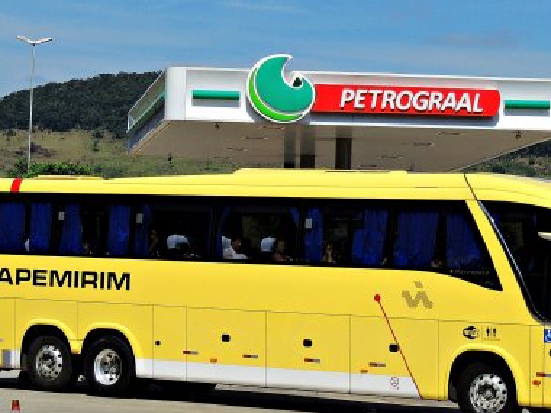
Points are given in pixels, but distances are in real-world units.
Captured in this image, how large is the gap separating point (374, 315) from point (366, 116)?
2150cm

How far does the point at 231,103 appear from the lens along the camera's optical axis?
4432cm

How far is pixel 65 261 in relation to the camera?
88.7 ft

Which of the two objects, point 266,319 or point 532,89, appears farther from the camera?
point 532,89

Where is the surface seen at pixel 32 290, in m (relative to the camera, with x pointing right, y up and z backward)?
(-3.98, -1.38, -27.26)

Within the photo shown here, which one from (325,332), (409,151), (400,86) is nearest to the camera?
(325,332)

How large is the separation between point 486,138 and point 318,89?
22.9ft

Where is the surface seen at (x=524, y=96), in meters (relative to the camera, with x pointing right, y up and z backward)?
(6.90, 3.06, -45.74)

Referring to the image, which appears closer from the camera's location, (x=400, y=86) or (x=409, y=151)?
(x=400, y=86)

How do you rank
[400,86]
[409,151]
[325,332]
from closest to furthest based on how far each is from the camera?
[325,332] < [400,86] < [409,151]

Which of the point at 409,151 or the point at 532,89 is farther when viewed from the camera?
the point at 409,151

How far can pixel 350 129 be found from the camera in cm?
4697

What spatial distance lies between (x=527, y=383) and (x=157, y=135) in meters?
28.0

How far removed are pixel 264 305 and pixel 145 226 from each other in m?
2.55

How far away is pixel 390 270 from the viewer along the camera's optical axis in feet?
80.1

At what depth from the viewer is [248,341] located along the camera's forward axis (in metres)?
25.4

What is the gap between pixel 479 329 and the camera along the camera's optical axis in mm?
23537

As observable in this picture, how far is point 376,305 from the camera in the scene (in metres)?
24.4

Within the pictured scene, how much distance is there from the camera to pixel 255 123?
45.0 m

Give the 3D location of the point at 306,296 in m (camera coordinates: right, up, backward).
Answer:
(0.47, -1.36, -25.00)

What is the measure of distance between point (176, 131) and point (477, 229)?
25145mm

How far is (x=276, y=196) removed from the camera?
1004 inches

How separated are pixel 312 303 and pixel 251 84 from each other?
19.5m
